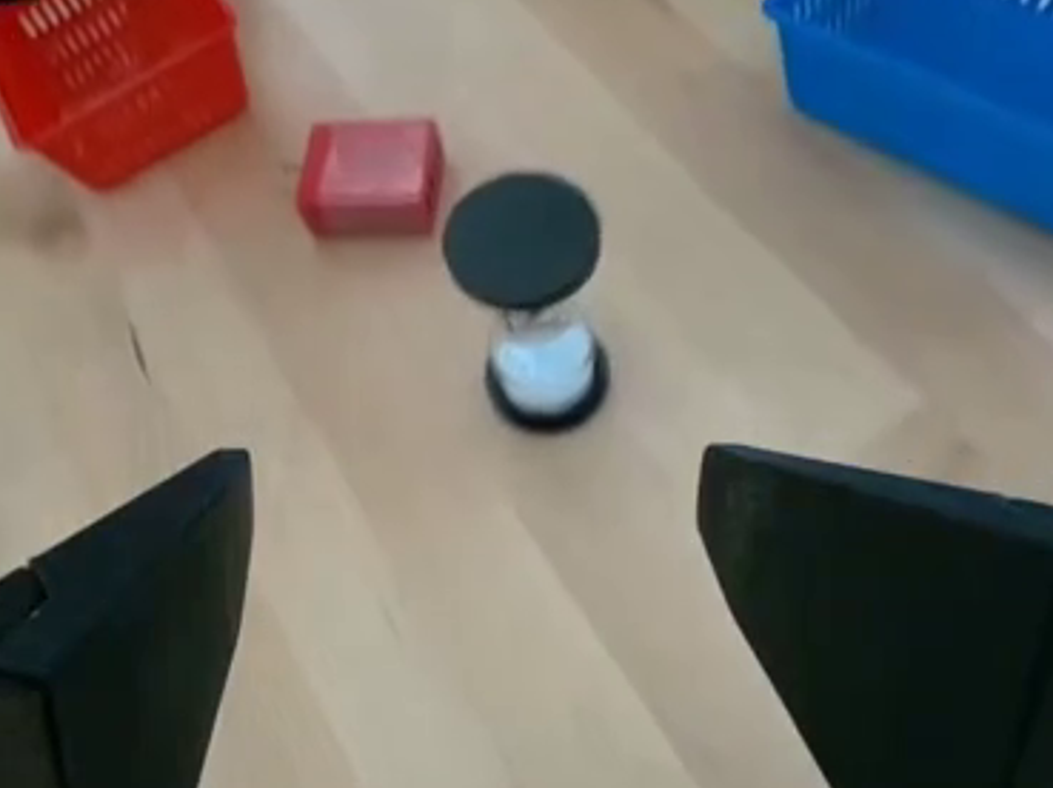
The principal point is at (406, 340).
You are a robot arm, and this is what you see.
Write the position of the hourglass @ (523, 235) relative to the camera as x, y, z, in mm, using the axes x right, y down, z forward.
(35, -29, 272)

